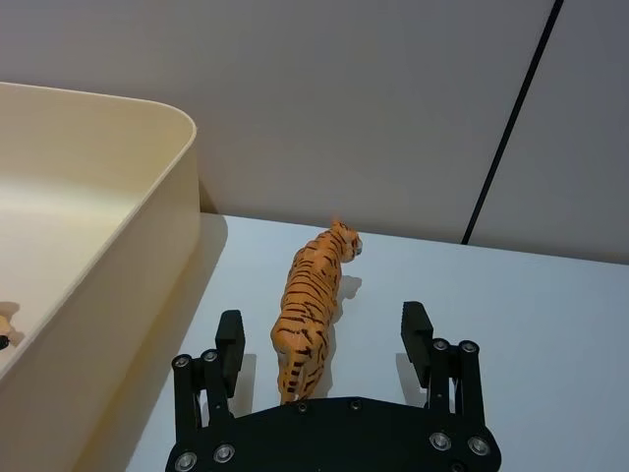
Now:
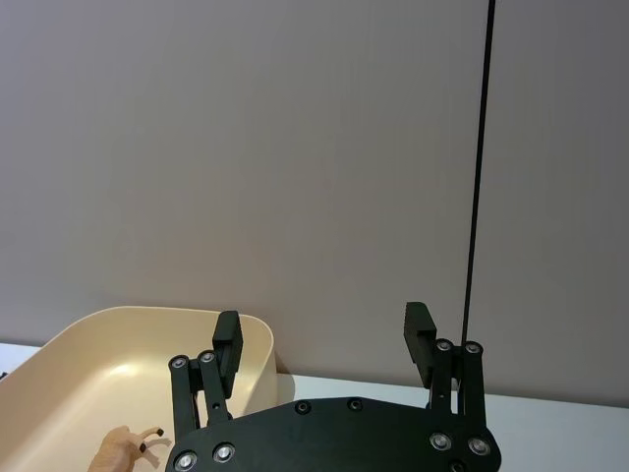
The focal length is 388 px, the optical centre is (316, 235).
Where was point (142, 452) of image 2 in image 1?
out of view
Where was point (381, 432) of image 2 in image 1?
on the gripper
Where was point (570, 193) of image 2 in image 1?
out of view
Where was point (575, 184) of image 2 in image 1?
out of view
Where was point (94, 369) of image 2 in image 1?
out of view
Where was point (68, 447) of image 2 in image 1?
out of view
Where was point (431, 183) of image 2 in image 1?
out of view
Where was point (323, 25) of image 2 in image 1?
out of view
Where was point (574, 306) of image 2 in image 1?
out of view
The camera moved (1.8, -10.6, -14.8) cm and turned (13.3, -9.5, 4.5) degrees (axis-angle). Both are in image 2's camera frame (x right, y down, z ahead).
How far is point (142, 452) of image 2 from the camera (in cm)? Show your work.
In image 1: out of view, so can't triangulate
Depth by eye ~ 36.5 cm
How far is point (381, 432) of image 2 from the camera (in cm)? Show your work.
In image 1: it moves with the camera, so can't triangulate
Depth by eye ~ 10.5 cm
